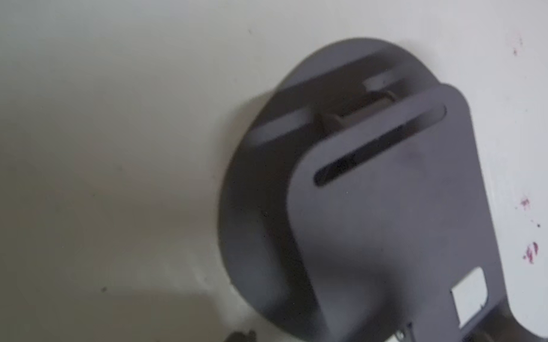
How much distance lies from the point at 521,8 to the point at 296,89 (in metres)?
0.090

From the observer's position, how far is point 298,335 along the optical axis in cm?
12.0

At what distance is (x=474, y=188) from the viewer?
10.9 cm

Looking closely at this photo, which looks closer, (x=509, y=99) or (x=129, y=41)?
(x=129, y=41)

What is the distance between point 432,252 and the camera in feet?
0.355

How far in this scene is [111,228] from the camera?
0.101 metres

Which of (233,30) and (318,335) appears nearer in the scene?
(233,30)

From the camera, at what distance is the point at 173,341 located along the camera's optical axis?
11.0 cm

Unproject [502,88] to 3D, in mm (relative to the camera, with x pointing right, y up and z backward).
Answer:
(81, 27, -127)

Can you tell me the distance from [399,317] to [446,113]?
0.176 ft

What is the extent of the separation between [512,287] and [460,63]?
0.087 meters

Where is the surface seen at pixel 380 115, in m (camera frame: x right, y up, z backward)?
(0.027, 0.013, -0.096)

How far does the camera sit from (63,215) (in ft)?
0.319

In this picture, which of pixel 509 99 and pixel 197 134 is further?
pixel 509 99

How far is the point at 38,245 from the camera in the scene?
9.7cm

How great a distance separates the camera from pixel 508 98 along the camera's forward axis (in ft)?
0.423

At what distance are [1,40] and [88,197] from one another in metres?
0.033

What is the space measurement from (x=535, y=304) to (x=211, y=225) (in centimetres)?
13.7

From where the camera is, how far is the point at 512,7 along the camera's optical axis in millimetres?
122

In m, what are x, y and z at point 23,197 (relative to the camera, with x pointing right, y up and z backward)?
(-0.049, -0.004, -0.095)

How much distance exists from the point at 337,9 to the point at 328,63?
0.014m
